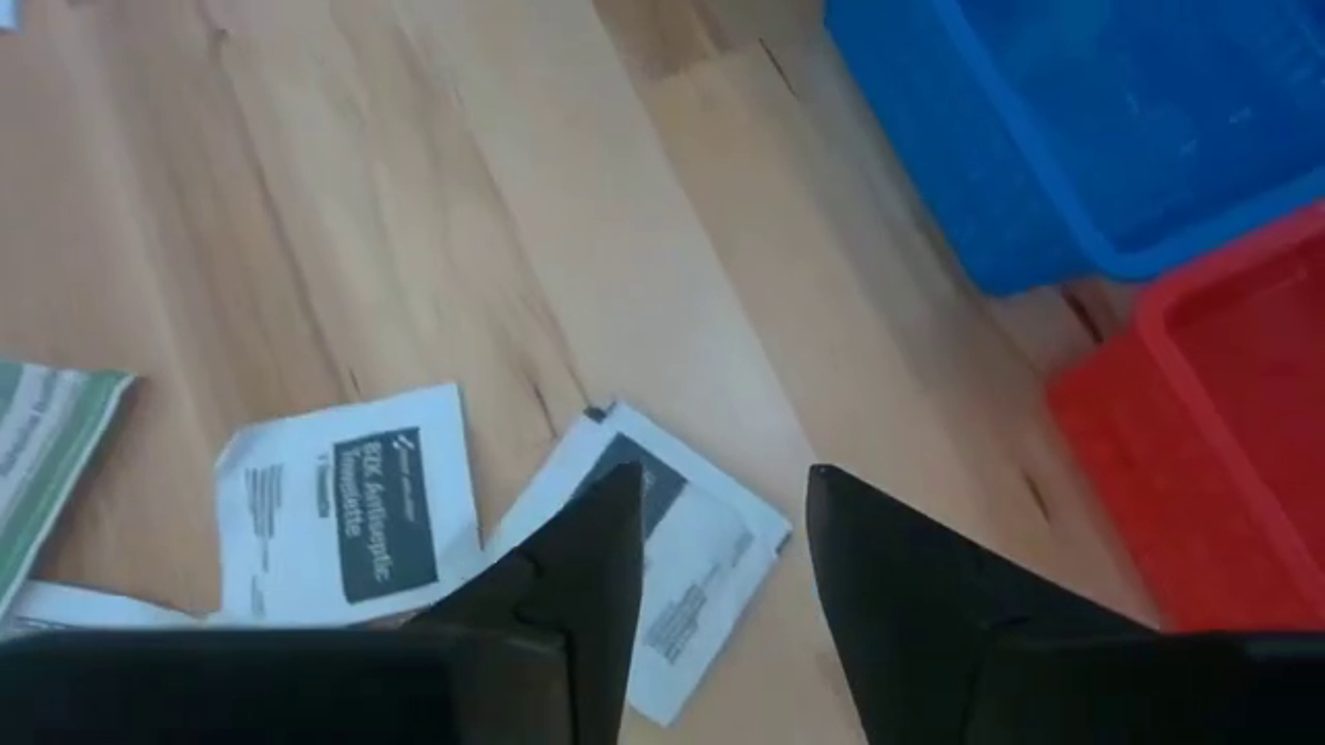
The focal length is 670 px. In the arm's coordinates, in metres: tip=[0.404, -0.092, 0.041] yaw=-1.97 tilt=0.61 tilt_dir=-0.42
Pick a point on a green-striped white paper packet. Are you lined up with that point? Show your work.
Green-striped white paper packet: pixel (56, 402)
Where the gripper would land if lowered vertically: (707, 505)
Offset right in the image ~ -0.154 m
Offset up in the image ~ 0.024 m
Image right, in the arm's axes = (cos(yaw), sin(yaw)) = (cos(-1.97), sin(-1.97)) = (-0.389, -0.921)
Image up, in the arm's axes = (-sin(yaw), cos(yaw)) = (0.921, -0.389)
Move = offset right * image right + offset up * image up = -0.154 * (-0.389, -0.921) + 0.024 * (0.921, -0.389) = (0.082, 0.132) m
New position = tip + move = (0.404, -0.092) + (0.082, 0.132) = (0.486, 0.040) m
Distance to move = sqrt(0.082**2 + 0.132**2) = 0.155 m
Lined up (within 0.02 m)? 0.155 >= 0.02, so no
